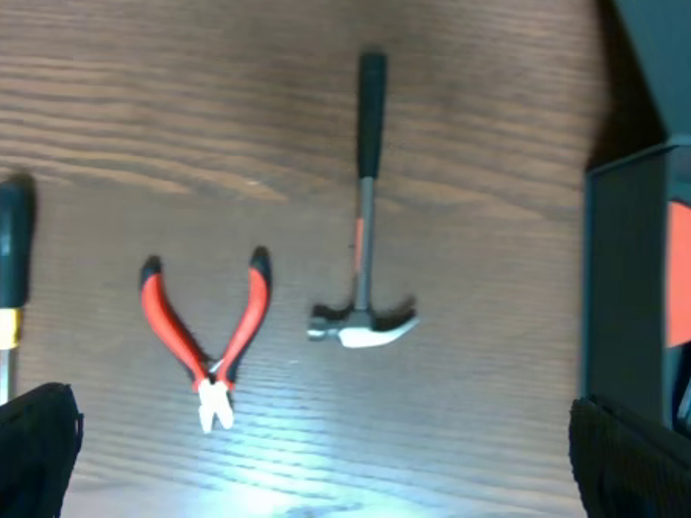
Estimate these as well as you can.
The small hammer seen at (348, 323), left or right of the fingertips, and how much?
right: 0.5 in

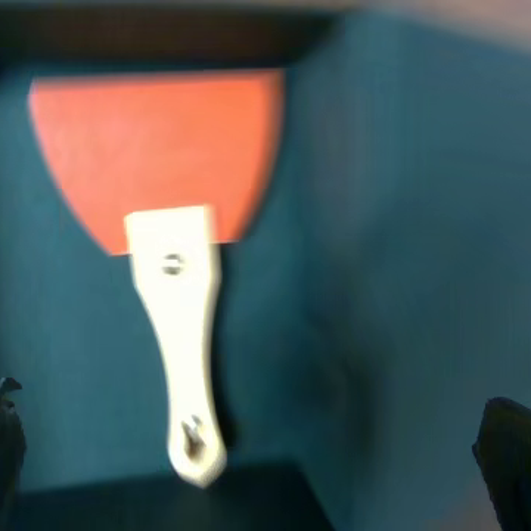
The orange scraper seen at (157, 140), left or right of the fingertips, and how much?
[a] right: 1.5 in
[b] left: 1.5 in
b

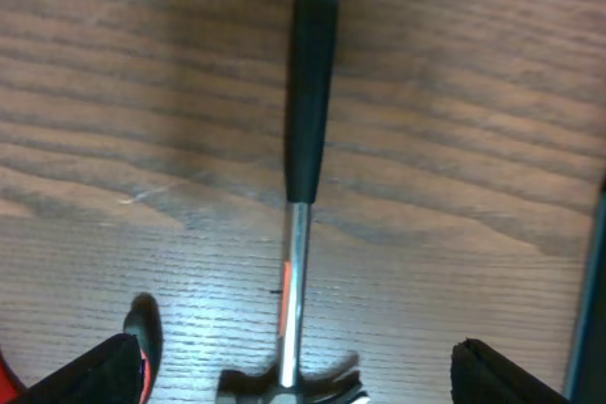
The small hammer seen at (272, 400), left or right of the fingertips, and how much?
left: 0.4 in

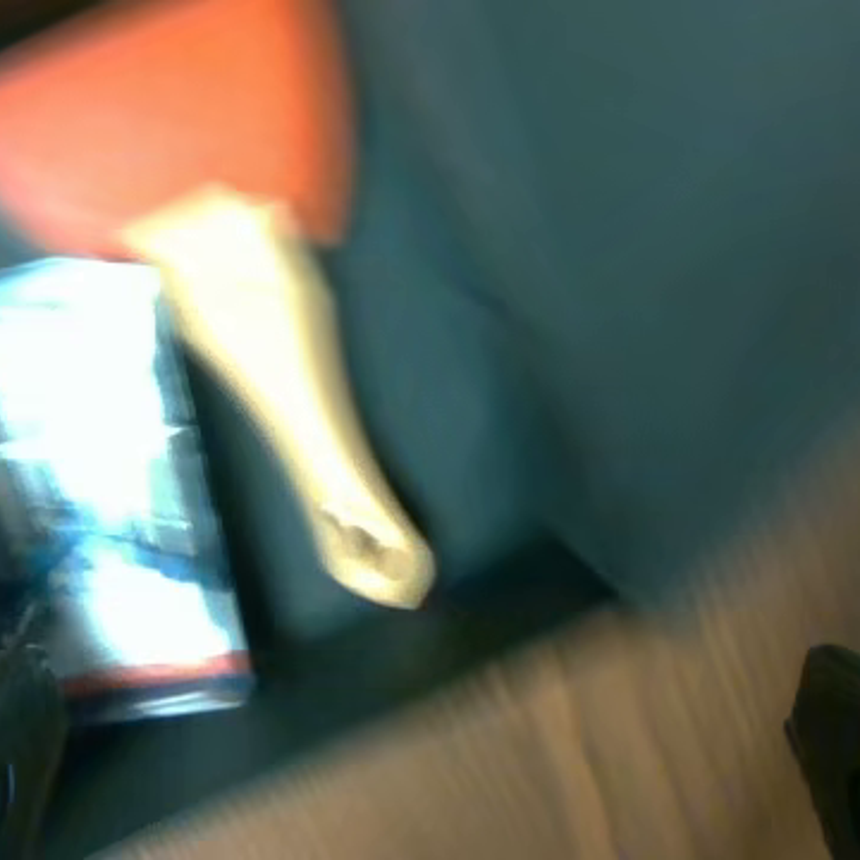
The orange scraper seen at (149, 132), left or right of the fingertips, and how much?
[a] left: 2.9 in
[b] right: 2.9 in
a

